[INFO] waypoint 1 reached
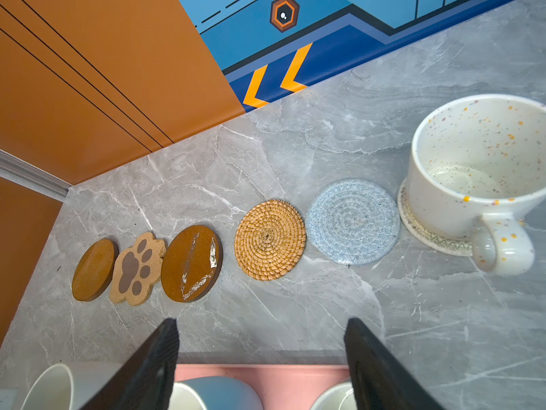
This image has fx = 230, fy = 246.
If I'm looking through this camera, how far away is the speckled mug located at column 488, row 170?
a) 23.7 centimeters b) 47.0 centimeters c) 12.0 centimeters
a)

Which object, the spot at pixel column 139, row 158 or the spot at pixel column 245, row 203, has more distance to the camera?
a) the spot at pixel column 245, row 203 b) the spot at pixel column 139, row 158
b)

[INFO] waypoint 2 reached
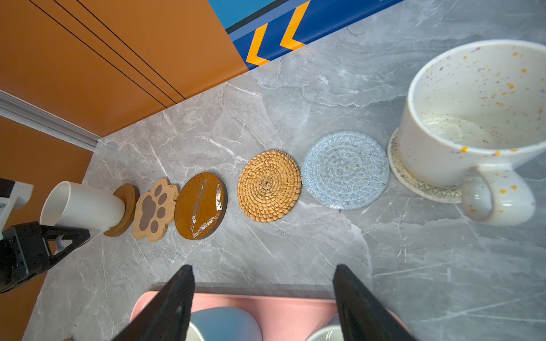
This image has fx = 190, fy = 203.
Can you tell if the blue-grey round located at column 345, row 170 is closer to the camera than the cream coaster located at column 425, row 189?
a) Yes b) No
b)

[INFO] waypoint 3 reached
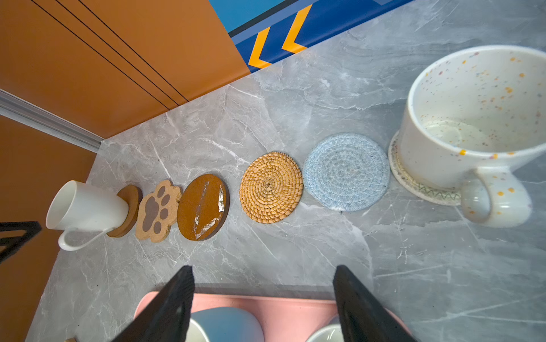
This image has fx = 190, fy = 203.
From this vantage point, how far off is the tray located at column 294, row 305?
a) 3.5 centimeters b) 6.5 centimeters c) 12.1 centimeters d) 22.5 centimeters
d)

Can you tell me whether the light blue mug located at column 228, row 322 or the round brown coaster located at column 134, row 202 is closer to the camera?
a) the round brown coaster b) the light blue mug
b)

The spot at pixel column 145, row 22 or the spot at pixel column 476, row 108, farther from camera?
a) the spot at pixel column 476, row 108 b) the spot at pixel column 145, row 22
b)

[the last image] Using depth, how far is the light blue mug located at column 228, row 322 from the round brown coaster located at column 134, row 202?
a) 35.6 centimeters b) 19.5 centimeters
a)

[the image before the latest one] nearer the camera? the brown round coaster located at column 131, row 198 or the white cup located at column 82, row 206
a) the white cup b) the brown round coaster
a)

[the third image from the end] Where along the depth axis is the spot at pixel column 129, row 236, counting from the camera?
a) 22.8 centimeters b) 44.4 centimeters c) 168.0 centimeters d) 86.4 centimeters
b)

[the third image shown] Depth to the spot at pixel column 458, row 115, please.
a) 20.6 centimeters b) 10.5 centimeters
a)

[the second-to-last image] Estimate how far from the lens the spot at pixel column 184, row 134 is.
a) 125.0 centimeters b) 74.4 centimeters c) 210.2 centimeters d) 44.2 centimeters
d)

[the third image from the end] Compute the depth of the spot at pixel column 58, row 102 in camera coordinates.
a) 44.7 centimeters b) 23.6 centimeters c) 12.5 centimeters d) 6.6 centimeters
a)

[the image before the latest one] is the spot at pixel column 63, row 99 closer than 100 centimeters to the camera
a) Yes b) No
a)

